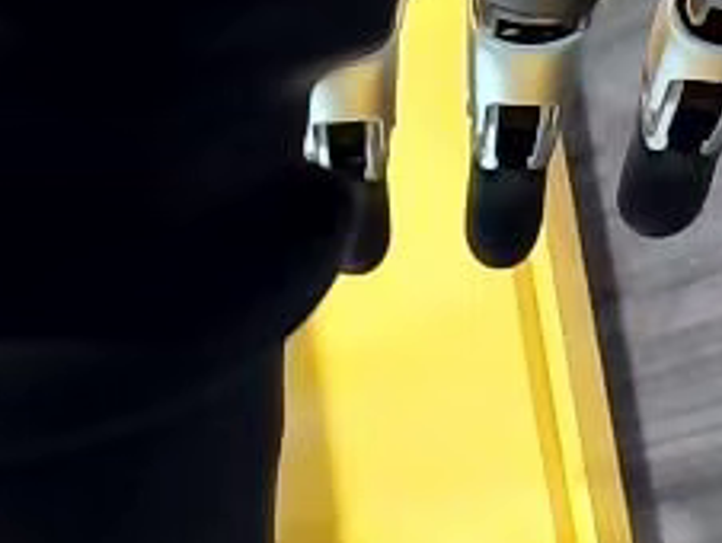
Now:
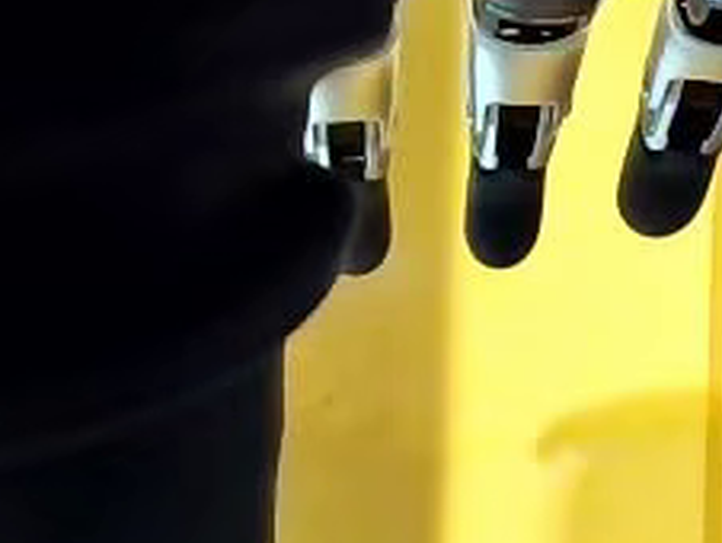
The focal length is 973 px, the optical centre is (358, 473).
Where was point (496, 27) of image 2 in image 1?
on the gripper
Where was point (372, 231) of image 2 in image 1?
on the gripper
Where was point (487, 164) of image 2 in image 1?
on the gripper
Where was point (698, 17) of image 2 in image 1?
on the gripper
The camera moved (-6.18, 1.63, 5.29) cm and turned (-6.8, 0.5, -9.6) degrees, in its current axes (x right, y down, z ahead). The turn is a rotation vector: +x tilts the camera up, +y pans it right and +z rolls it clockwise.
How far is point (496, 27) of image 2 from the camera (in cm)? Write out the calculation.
In image 1: it moves with the camera, so can't triangulate
Depth ≈ 14.7 cm
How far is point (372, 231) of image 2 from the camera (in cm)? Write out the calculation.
In image 1: it moves with the camera, so can't triangulate
Depth ≈ 17.3 cm
